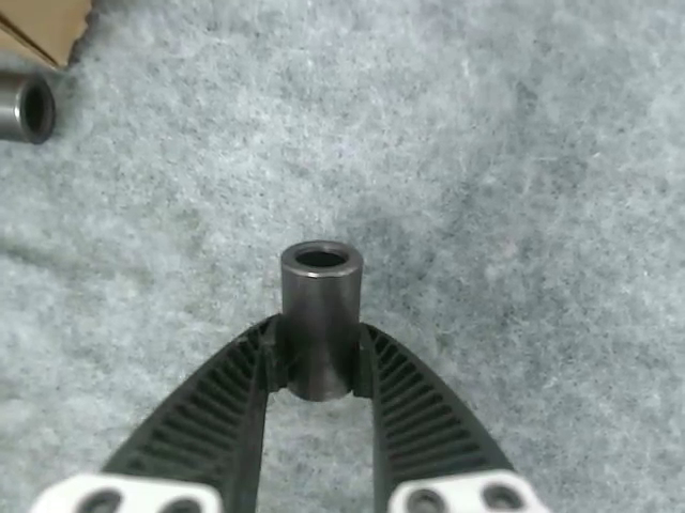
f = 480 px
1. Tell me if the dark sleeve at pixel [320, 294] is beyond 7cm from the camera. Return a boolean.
True
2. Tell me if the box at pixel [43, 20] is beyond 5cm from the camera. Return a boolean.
True
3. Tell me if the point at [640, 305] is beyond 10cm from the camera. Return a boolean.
True
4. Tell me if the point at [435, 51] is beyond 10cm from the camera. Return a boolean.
True
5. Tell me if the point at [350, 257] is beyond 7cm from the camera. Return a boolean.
True
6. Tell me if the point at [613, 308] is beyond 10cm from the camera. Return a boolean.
True
